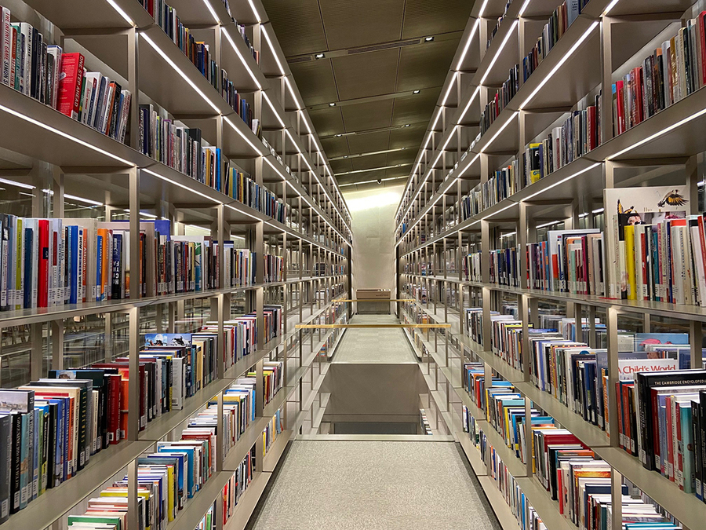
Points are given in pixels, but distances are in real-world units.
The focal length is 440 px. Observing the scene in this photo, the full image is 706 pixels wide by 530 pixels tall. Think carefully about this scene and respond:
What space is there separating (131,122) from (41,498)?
3.81 feet

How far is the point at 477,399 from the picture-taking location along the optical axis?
10.9 feet

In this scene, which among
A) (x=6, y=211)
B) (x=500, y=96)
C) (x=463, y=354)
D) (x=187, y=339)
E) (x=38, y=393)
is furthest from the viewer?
(x=463, y=354)

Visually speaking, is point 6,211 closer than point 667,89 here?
No

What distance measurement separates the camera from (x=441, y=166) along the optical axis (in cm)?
617

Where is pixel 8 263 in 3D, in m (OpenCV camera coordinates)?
(-0.85, 0.00, 1.08)

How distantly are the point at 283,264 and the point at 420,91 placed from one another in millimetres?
3924

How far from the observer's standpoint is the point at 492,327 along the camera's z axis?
10.3 feet

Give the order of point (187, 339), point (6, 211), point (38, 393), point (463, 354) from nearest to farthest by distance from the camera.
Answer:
point (38, 393)
point (6, 211)
point (187, 339)
point (463, 354)

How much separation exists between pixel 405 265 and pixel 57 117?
34.7 feet

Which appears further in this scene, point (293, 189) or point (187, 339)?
point (293, 189)

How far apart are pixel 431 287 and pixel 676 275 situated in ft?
20.5

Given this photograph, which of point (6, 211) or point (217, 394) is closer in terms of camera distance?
point (6, 211)

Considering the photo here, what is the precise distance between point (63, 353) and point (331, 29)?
4088 mm

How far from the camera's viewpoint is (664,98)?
4.05 feet

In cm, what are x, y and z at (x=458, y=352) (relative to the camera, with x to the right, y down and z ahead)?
(104, 86, 430)

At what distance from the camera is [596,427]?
155 cm

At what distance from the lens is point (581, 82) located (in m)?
2.05

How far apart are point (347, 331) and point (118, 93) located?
26.0 feet

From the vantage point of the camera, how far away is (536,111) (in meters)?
2.45

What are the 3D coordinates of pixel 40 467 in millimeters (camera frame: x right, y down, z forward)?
(-786, 509, 1102)

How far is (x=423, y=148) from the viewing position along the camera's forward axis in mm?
7531

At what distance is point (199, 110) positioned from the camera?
99.3 inches
